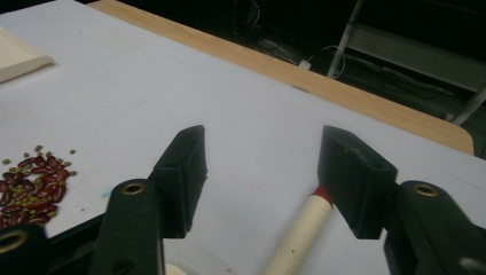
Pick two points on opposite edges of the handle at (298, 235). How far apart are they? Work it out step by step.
Physical span ≈ 2.2 cm
Opposite edges: (289, 229), (312, 244)
Span in pixels = √((312 - 289)² + (244 - 229)²) = 27 px
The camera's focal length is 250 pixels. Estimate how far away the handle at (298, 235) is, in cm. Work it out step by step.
Distance from the camera = focal length × physical span / span in pixels = 250 × 2.2 / 27 = 20.4 cm
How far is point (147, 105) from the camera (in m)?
0.316
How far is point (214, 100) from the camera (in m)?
0.337
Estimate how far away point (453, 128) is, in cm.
36.4
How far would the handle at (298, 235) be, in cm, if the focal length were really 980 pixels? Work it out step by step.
Distance from the camera = focal length × physical span / span in pixels = 980 × 2.2 / 27 = 79.9 cm
